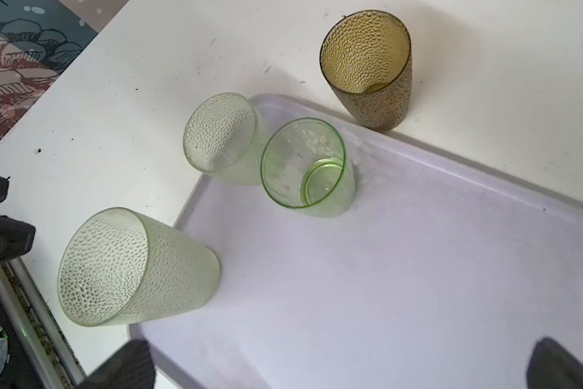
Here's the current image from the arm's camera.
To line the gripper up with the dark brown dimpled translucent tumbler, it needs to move 2.9 cm to the right.
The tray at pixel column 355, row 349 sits 25.4 cm from the gripper's fingertips.
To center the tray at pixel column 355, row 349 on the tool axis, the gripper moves 1.5 cm to the right and 20.4 cm down.
